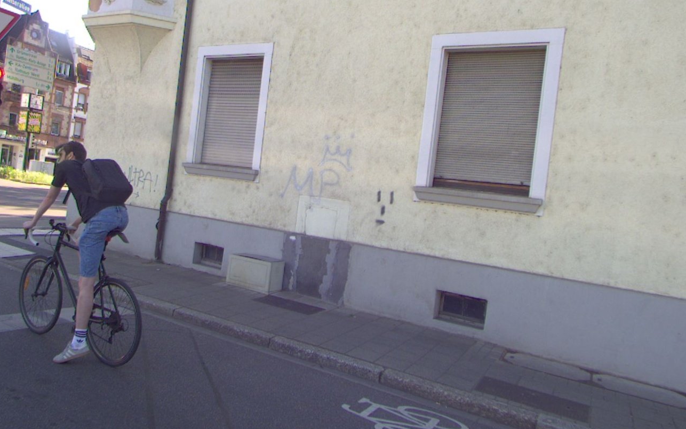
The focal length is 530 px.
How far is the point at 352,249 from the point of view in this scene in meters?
7.23

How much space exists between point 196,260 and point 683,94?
267 inches

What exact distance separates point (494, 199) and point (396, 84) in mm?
1965

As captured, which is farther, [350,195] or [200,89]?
[200,89]

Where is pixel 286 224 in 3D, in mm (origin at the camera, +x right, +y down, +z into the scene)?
(-854, 147, 7809)

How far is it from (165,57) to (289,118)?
9.56ft

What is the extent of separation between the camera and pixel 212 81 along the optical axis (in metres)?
8.70

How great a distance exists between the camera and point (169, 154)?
890cm

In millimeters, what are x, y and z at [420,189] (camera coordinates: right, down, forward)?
(967, -310, 6823)

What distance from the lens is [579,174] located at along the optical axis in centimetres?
620

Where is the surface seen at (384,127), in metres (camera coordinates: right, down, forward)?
(0.55, -1.13, 7.17)

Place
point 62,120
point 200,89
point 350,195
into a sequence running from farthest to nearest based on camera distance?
point 62,120 > point 200,89 > point 350,195

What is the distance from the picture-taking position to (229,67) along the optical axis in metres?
8.55

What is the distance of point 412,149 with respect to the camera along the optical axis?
23.1ft

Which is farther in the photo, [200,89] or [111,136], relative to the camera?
[111,136]

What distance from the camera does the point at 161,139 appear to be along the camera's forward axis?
8.97 meters

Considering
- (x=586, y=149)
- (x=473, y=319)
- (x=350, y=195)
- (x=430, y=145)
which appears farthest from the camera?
(x=473, y=319)

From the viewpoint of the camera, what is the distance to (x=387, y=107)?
7146 millimetres

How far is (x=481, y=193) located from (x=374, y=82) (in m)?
2.03

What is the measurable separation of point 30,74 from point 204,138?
4.48 m

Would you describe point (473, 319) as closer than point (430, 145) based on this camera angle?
No

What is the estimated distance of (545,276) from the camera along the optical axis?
20.6ft

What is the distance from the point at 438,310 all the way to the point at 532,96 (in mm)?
2760
